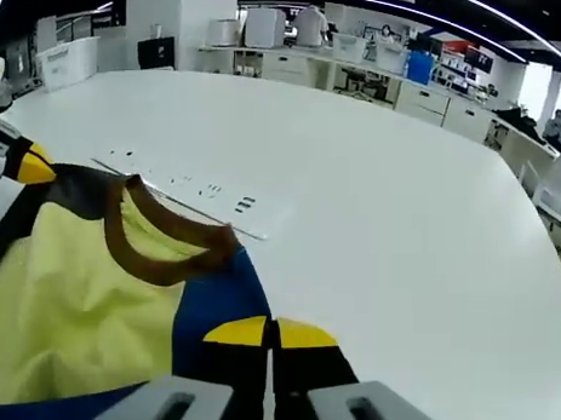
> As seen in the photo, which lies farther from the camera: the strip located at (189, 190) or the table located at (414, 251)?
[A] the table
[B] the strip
B
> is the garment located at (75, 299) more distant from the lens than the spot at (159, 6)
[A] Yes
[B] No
B
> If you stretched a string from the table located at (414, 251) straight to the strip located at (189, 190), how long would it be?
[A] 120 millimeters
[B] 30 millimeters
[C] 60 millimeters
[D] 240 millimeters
D
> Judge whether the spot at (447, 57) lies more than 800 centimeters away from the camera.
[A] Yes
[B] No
B
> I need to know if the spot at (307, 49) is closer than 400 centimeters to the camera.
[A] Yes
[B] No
A
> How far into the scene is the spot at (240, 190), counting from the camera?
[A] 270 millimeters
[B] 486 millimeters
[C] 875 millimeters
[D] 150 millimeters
A
